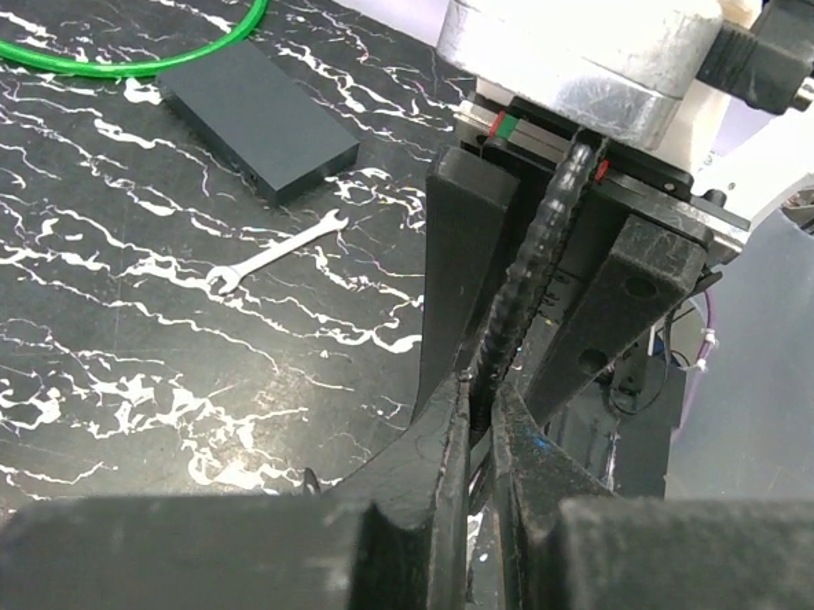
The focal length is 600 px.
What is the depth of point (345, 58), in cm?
64.5
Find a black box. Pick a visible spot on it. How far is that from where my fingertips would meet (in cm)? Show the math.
Where the fingertips would meet: at (480, 391), depth ~ 14.9 cm
Black box: at (259, 121), depth ~ 54.1 cm
Forward = object depth - fingertip depth = 54.1 - 14.9 = 39.2 cm
Right of the fingertips ~ -20.8 cm
Down from the fingertips ~ -20.0 cm
Distance = sqrt(forward**2 + right**2 + down**2) = sqrt(39.2**2 + (-20.8)**2 + (-20.0)**2) = 48.7 cm
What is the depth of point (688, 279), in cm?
13.8
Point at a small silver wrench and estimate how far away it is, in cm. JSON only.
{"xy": [332, 224], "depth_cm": 54.3}
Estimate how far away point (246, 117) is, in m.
0.538
